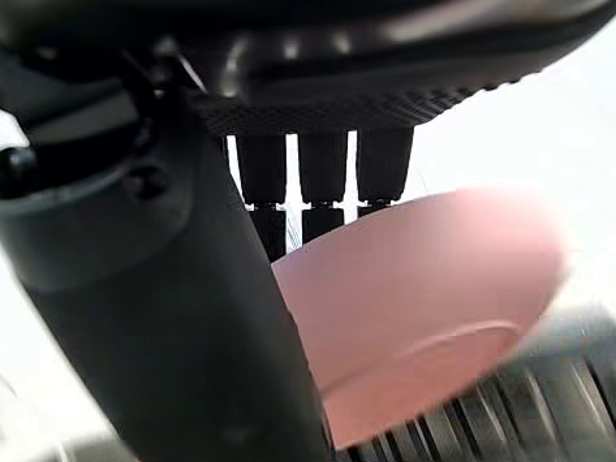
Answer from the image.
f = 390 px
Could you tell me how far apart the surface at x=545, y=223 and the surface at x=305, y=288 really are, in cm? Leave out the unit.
6.9
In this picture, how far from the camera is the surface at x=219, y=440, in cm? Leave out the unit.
6.2
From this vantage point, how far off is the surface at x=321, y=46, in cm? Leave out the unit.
4.8
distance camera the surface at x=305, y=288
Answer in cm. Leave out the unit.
10.6
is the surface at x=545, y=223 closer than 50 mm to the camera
no
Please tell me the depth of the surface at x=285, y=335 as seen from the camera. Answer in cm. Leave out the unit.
6.5
